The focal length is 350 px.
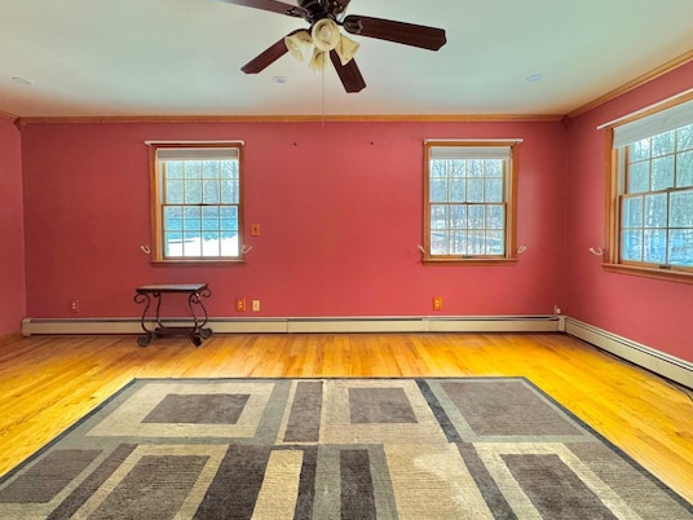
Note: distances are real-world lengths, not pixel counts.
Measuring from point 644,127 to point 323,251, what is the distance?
10.4 feet

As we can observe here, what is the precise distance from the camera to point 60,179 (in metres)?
3.82

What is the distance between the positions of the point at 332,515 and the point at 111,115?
14.2 feet

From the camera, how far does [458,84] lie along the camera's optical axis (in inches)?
119

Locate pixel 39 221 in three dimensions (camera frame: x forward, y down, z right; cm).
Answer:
(386, -44, -352)

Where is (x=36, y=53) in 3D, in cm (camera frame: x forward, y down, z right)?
(235, -148, -222)

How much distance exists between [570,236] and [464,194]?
1264 millimetres

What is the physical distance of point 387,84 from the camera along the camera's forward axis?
299 cm

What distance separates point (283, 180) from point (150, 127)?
1626mm

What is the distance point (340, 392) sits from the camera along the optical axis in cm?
258

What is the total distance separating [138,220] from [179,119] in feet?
4.07

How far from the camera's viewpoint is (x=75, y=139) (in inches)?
149

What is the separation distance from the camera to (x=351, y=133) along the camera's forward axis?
12.8 feet

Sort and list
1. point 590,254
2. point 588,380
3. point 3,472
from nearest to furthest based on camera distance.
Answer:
1. point 3,472
2. point 588,380
3. point 590,254

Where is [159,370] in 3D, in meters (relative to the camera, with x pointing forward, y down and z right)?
(3.01, 0.95, -1.62)

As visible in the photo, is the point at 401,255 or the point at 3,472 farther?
the point at 401,255

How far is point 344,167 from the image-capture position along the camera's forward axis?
3922mm

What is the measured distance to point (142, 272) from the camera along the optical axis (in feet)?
13.0

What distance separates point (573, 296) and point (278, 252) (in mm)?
3375

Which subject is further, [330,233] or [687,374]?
[330,233]

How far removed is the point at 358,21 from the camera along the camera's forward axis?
161cm

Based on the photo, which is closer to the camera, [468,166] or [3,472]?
[3,472]

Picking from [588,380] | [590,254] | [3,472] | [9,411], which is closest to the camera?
[3,472]
